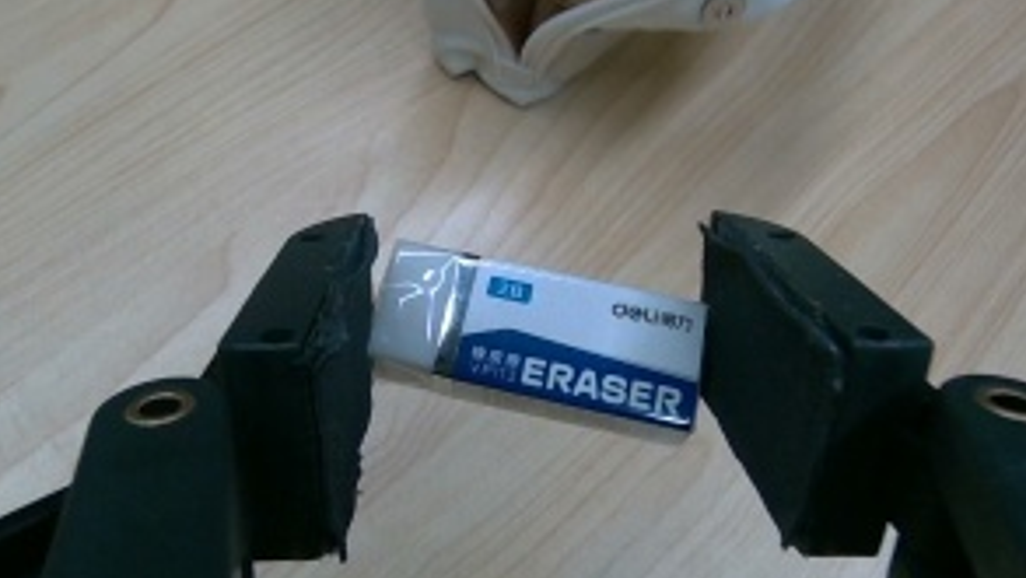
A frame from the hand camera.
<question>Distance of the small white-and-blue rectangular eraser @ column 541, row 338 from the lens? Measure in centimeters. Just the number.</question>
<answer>9.6</answer>
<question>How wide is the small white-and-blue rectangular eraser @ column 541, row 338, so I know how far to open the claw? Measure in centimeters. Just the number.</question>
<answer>1.8</answer>
